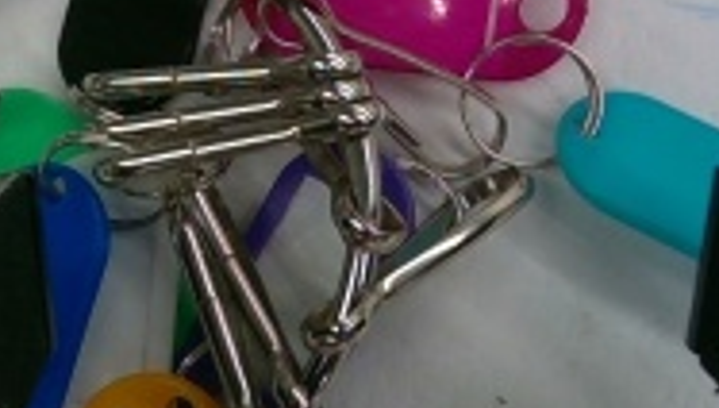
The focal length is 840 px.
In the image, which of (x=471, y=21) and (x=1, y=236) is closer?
(x=1, y=236)

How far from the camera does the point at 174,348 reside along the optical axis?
0.114m

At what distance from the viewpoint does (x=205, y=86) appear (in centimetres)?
10.6

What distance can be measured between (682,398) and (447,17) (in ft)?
0.197

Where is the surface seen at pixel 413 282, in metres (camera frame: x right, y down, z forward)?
(0.007, 0.011, 0.116)

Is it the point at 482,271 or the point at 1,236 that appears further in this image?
the point at 482,271

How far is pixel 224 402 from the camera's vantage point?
0.366 feet

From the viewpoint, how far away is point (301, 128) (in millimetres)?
104

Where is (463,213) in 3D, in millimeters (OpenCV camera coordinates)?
(14, 1, 115)

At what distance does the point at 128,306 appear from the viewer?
0.394 ft

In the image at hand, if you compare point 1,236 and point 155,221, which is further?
point 155,221

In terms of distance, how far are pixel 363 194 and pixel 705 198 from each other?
4.5cm

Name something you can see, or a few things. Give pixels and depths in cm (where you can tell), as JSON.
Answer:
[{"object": "big steel ring", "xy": [105, 229]}, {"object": "teal tag", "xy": [667, 163], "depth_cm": 11.3}]

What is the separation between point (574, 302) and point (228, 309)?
0.157 ft

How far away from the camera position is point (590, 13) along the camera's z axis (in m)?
0.124

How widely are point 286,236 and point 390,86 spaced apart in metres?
0.027

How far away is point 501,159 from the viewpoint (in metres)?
0.121

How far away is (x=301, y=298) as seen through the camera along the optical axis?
0.394 feet
